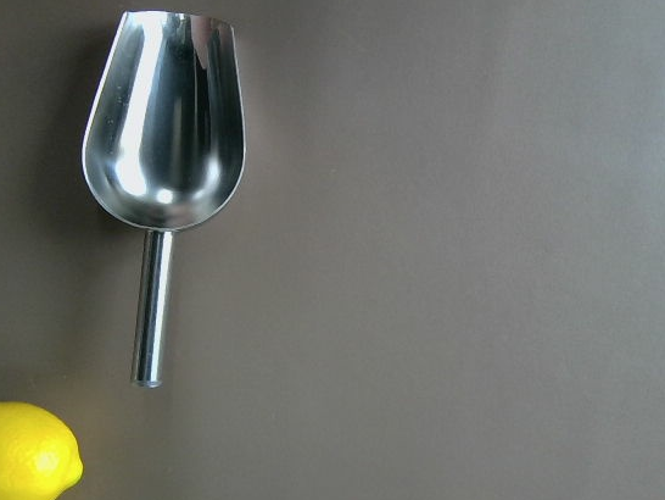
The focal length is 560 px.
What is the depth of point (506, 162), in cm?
40.3
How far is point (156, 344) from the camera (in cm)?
33.9
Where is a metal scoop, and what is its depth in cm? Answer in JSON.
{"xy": [163, 139], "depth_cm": 36.5}
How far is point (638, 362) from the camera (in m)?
0.425
